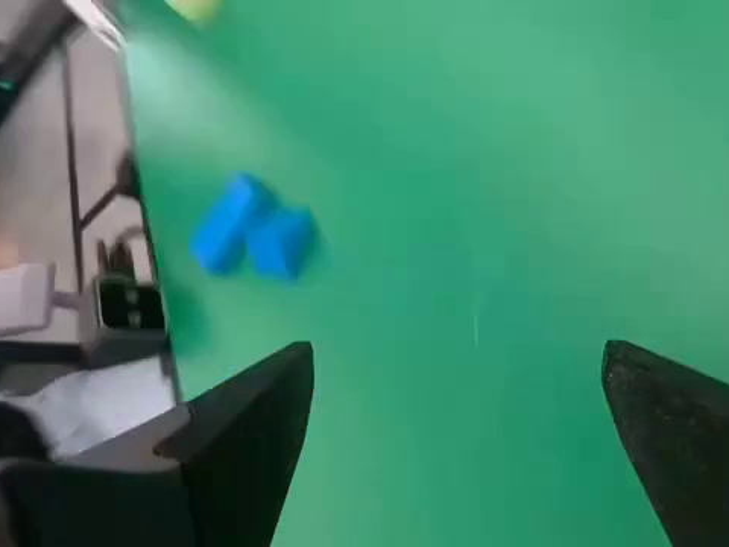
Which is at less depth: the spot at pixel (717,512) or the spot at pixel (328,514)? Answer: the spot at pixel (717,512)
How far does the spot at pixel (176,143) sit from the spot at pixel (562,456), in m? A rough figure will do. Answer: 0.35 metres
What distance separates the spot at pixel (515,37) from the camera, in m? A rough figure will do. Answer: 0.22 metres
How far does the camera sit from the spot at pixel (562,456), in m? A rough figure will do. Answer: 0.18 metres
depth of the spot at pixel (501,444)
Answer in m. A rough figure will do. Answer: 0.19 metres
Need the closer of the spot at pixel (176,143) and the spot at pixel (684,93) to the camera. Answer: the spot at pixel (684,93)
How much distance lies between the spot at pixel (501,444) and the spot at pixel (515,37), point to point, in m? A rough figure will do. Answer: 0.18 metres
